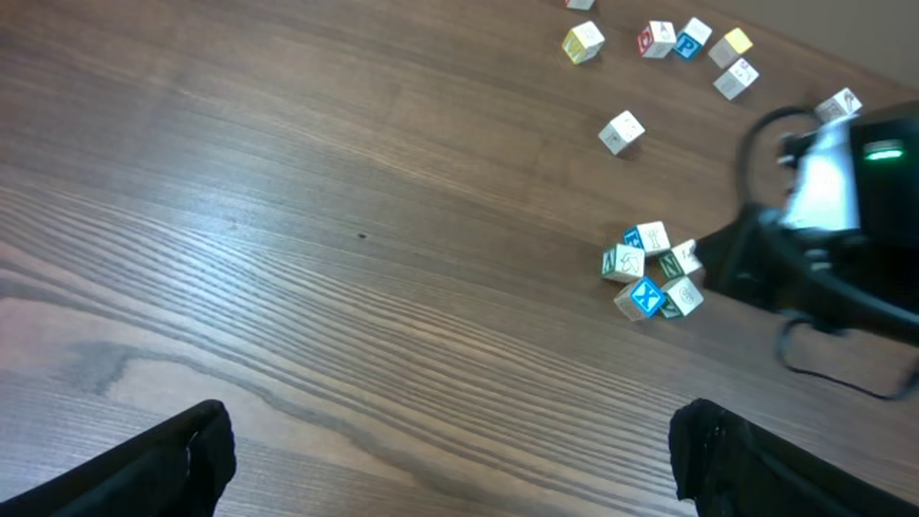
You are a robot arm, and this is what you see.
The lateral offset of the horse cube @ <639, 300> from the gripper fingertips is 171 mm right.
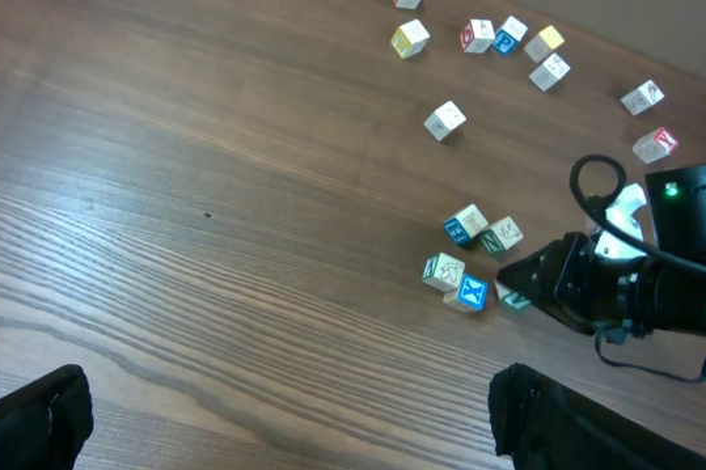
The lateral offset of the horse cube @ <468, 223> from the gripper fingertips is 185 mm right.
